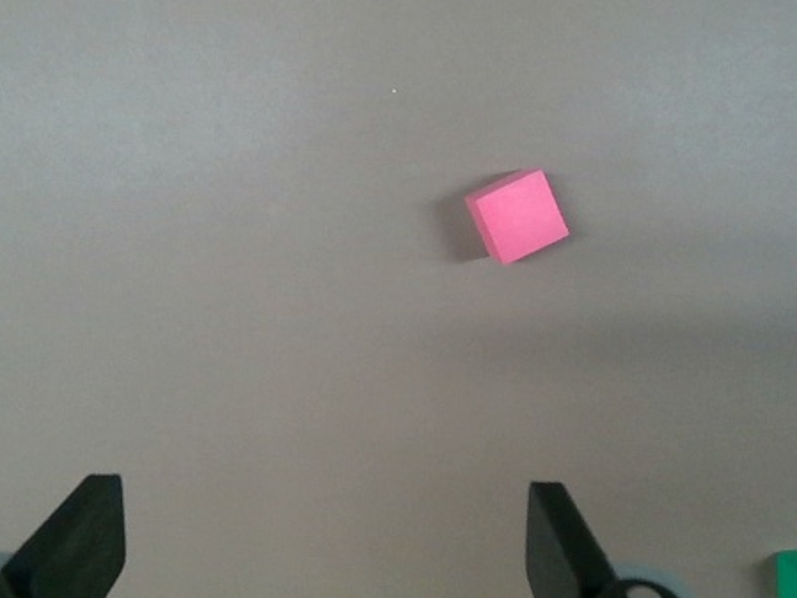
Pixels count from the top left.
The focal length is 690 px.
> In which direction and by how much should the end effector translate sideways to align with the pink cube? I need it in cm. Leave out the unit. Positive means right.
13
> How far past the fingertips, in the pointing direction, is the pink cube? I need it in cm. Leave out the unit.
40
